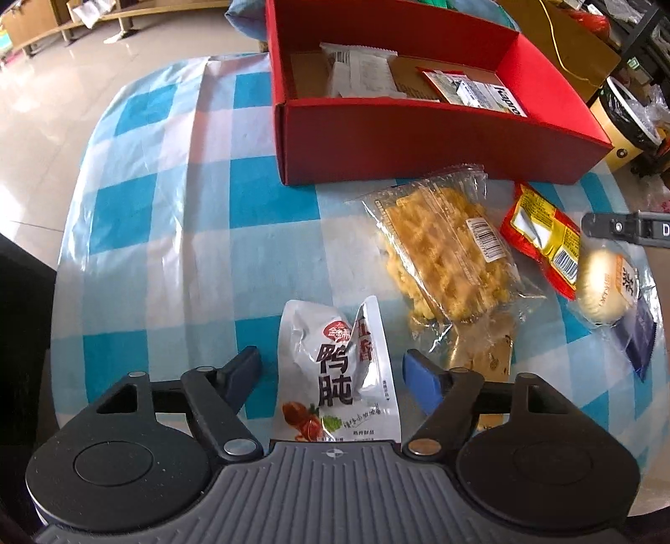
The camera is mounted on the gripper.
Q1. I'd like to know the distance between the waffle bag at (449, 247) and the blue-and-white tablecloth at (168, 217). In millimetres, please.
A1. Roughly 167 mm

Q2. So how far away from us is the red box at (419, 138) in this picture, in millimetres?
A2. Roughly 163 mm

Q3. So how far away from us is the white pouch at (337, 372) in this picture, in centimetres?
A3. Roughly 14.3 cm

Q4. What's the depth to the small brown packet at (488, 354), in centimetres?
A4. Roughly 16.1 cm

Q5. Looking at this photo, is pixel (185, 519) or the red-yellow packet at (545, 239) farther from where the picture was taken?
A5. The red-yellow packet at (545, 239)

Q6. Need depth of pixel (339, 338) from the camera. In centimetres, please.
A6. Roughly 15.0 cm

